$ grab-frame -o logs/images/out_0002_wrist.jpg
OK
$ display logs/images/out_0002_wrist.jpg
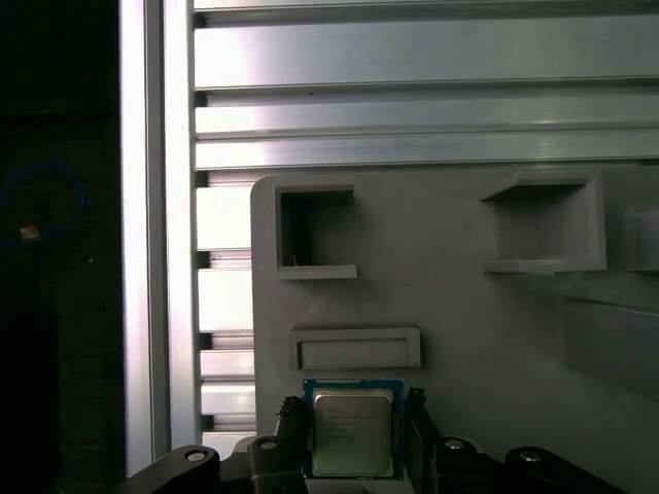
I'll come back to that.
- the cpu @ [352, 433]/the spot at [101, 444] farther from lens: The spot at [101, 444]
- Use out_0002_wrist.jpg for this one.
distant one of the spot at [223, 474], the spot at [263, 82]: The spot at [263, 82]
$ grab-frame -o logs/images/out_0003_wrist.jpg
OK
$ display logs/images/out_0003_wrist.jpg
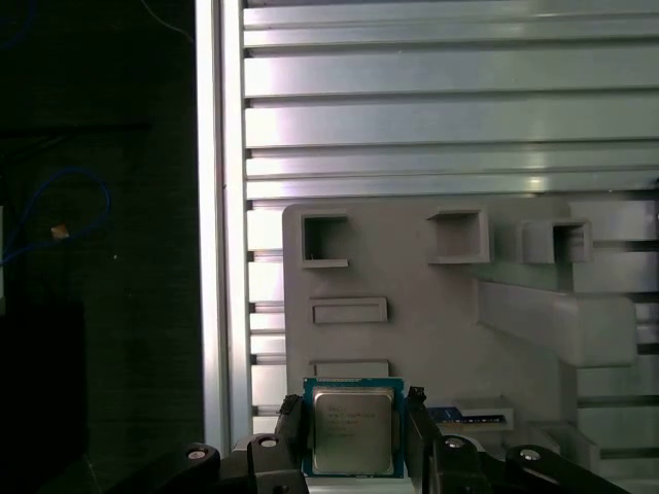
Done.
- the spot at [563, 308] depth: 6.9 in
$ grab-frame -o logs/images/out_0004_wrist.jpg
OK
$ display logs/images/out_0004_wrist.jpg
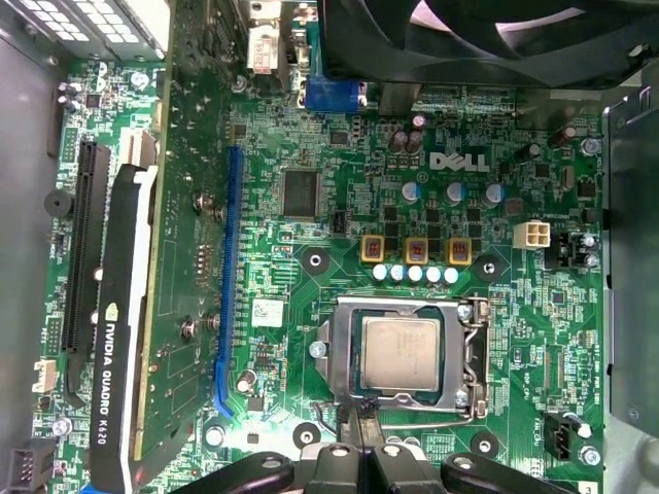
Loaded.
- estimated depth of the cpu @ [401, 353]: 6.7 in
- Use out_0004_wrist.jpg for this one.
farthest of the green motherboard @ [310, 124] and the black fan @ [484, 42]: The green motherboard
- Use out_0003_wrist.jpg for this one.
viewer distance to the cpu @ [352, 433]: 5.8 in
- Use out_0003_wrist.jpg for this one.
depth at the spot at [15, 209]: 46.7 in
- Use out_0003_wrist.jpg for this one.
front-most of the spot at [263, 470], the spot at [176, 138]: The spot at [263, 470]
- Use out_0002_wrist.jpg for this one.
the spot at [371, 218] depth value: 7.6 in
